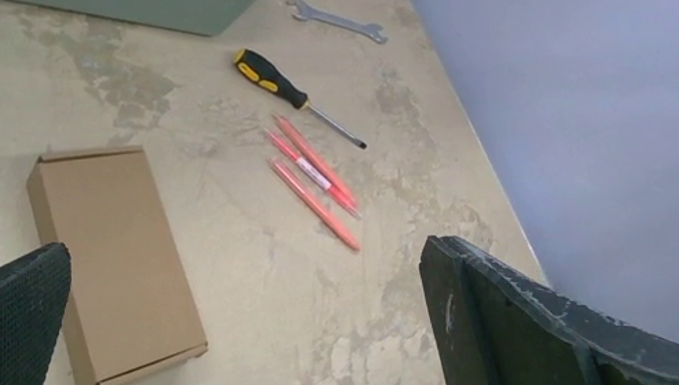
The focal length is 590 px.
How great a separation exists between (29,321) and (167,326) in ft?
1.146

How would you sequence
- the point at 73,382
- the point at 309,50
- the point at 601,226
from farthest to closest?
the point at 601,226 > the point at 309,50 > the point at 73,382

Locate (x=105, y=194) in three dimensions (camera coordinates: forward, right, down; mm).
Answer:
(462, -189, 2)

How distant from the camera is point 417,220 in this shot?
0.758 m

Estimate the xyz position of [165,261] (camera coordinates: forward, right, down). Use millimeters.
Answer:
(473, -141, 56)

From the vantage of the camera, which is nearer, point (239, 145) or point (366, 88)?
point (239, 145)

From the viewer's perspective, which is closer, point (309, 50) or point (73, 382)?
point (73, 382)

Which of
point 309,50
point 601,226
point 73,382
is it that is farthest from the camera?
point 601,226

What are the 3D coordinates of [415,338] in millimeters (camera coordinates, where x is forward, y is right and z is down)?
(677, 82, 161)

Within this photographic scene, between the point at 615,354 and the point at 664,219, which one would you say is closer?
the point at 615,354

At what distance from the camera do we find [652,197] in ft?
2.642

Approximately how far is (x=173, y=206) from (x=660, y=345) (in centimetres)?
50.6

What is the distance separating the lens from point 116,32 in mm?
590

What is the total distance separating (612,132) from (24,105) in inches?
28.64

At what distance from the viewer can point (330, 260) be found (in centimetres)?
64.7

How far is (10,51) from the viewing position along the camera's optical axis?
1.674 feet

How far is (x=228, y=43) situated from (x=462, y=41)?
44.7 centimetres

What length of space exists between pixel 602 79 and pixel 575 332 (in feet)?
2.683

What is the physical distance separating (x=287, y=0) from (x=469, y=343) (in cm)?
71.6

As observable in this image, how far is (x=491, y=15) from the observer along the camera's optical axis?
0.931 metres

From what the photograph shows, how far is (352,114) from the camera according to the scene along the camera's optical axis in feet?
2.509

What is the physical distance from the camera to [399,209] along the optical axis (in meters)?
0.747

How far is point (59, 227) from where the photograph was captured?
1.408ft
